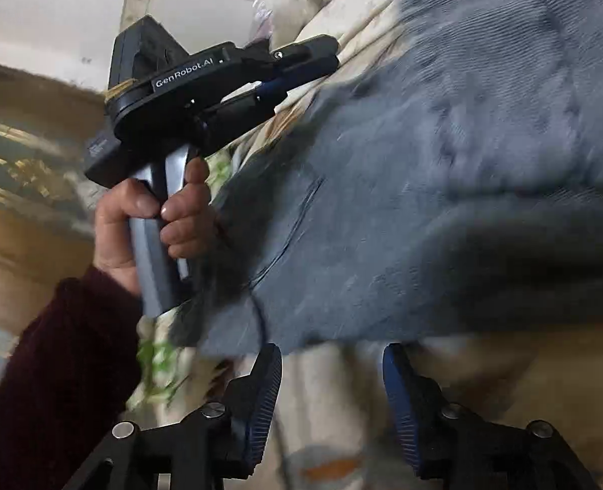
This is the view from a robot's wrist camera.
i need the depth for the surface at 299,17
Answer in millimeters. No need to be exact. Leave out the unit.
342
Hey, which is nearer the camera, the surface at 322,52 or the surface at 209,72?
surface at 209,72
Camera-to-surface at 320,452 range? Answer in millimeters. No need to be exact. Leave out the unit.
142
